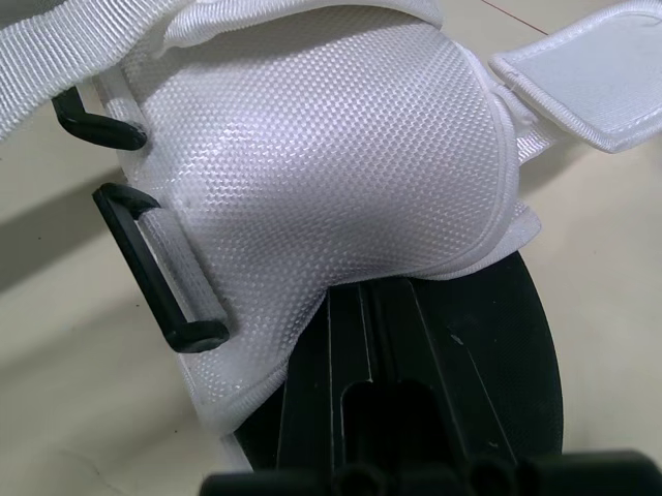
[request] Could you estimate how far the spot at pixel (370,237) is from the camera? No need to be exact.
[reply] 8 cm
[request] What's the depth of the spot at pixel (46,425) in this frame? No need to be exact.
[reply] 9 cm
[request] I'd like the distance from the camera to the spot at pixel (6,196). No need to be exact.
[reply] 12 cm
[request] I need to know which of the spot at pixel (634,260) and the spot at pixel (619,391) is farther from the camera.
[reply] the spot at pixel (634,260)
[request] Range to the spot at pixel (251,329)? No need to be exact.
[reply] 8 cm
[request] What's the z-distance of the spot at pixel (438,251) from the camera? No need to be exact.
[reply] 9 cm
